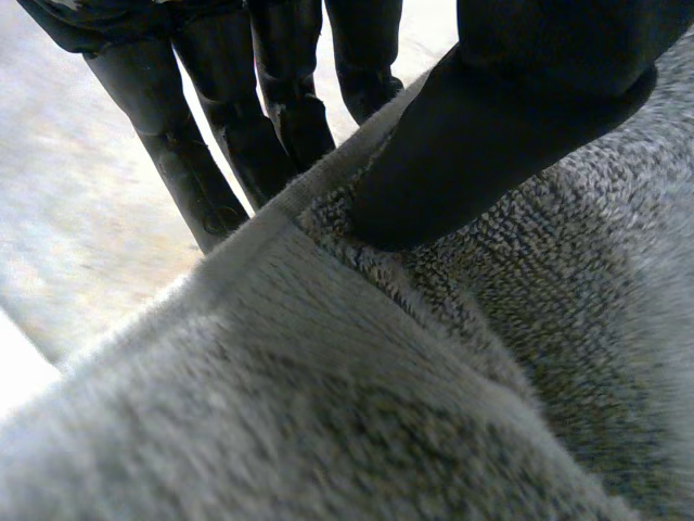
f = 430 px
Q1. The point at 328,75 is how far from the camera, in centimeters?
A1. 79.6

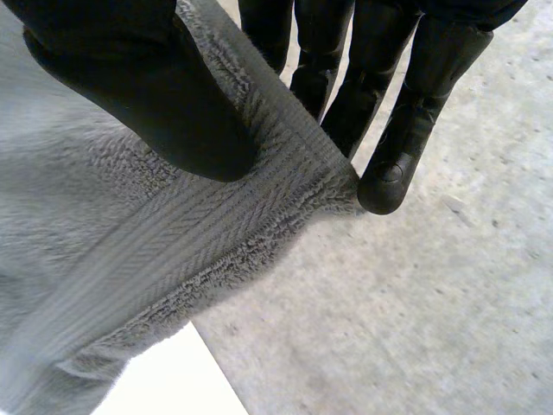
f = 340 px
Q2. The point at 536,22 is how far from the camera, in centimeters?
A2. 61.3

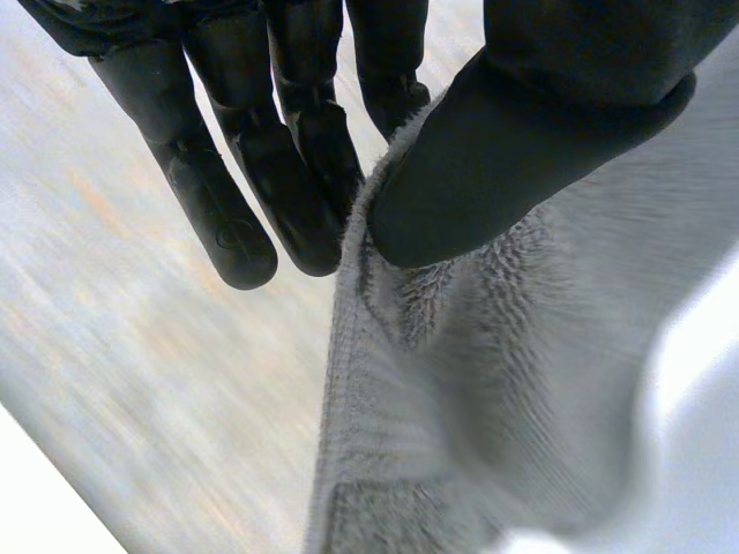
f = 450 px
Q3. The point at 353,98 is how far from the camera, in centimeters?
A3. 60.0

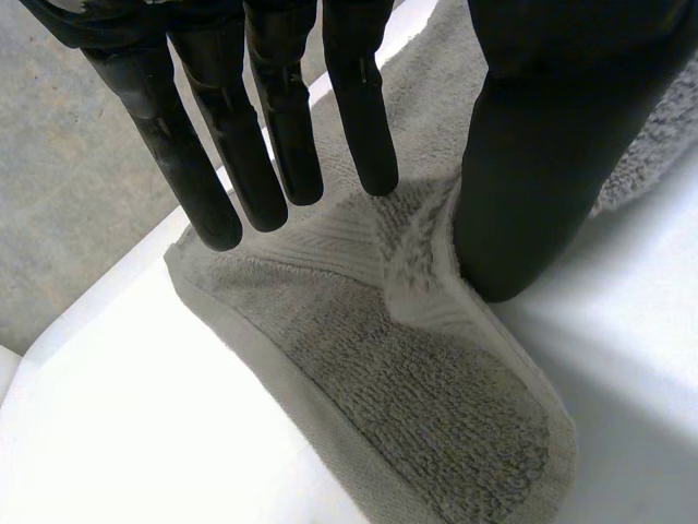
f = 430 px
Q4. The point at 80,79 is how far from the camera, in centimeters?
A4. 53.3

